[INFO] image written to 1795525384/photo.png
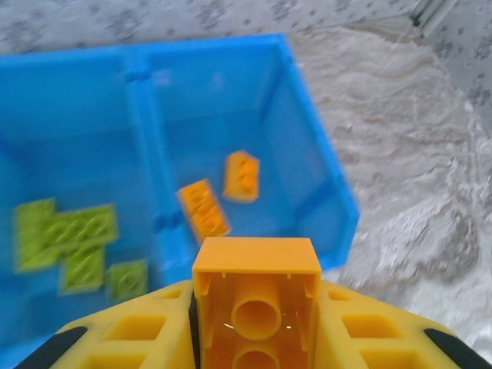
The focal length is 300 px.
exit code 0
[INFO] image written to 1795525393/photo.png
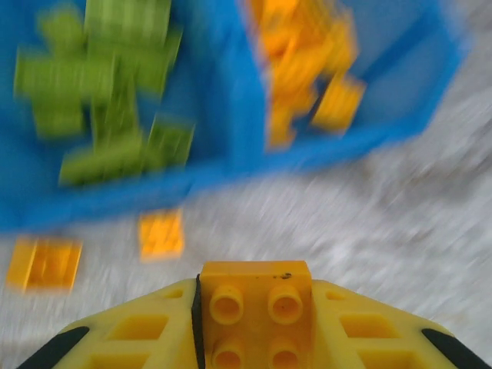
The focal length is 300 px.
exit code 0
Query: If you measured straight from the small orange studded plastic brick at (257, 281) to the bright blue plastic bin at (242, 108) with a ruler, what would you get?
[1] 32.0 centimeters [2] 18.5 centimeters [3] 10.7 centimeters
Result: 3
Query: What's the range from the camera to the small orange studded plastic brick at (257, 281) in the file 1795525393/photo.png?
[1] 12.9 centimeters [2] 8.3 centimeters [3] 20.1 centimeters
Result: 2
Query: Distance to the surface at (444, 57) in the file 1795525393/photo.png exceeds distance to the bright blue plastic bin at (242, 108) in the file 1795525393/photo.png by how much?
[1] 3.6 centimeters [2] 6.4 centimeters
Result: 1
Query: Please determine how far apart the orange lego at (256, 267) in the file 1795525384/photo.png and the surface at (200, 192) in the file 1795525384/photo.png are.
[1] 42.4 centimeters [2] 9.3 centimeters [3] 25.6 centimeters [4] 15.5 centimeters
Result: 3
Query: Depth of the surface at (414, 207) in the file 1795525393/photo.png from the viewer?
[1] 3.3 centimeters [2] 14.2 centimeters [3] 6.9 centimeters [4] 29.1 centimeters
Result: 4
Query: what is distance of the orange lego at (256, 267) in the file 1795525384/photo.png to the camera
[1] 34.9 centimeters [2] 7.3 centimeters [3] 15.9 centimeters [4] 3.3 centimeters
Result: 2
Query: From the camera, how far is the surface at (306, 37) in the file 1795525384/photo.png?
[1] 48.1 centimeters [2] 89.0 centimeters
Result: 1
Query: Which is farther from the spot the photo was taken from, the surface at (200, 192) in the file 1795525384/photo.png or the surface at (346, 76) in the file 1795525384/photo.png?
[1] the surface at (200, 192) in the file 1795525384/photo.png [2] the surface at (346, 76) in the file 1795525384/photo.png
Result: 2
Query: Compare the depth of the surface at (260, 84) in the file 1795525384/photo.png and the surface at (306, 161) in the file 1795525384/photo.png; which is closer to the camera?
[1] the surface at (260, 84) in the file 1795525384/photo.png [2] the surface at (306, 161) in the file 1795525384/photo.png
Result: 2
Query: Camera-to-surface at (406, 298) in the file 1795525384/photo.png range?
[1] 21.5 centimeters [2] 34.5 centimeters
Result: 2
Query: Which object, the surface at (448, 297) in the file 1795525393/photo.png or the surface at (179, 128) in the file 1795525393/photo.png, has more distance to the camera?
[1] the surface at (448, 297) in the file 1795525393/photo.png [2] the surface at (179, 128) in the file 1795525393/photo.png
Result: 1
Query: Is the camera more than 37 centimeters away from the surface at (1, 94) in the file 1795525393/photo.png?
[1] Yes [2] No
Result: 2
